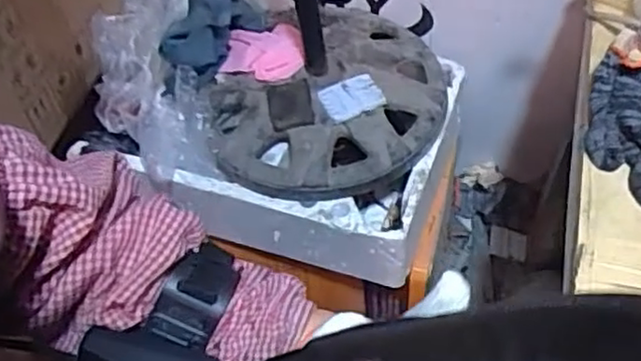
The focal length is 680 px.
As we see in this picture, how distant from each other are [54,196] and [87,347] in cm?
8.2

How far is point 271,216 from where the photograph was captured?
0.760 meters

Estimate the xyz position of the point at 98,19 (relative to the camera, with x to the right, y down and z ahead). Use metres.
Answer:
(-0.255, -0.187, 0.841)

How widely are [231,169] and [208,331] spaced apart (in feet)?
1.325

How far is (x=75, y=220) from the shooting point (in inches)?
13.61

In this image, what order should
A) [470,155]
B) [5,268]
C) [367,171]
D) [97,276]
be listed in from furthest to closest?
[470,155] → [367,171] → [97,276] → [5,268]

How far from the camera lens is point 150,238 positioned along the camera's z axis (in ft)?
1.236

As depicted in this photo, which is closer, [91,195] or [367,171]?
[91,195]

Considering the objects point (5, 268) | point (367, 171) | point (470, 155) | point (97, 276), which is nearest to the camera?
point (5, 268)

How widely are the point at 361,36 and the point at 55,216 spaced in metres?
0.577

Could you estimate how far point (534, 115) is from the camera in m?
0.977

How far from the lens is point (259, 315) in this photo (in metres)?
0.388

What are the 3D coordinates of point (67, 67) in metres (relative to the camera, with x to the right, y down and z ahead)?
(-0.286, -0.128, 0.829)

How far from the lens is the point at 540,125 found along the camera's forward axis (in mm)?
988

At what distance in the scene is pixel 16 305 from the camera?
1.144ft

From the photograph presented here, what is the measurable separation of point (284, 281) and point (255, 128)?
411 mm

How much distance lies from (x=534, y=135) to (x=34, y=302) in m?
0.810

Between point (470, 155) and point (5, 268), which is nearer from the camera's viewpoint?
point (5, 268)

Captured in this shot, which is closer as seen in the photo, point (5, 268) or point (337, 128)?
point (5, 268)

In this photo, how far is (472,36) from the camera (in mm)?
908

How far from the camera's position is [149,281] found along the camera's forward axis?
1.217 ft

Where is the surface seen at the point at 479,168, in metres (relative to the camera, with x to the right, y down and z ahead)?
(0.263, -0.019, 1.101)

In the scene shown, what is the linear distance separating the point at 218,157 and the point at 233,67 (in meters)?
0.126
